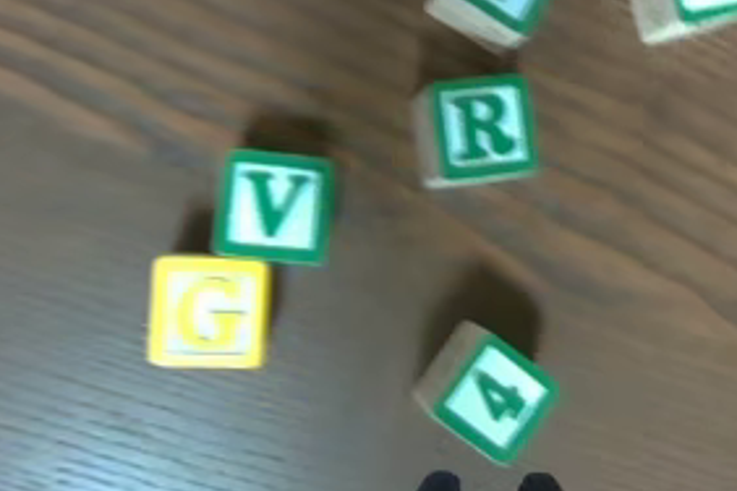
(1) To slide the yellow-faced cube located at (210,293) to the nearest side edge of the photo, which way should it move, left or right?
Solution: Left
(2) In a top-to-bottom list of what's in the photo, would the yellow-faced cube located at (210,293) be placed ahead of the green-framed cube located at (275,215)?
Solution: No
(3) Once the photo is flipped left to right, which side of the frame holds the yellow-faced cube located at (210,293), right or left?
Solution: Right
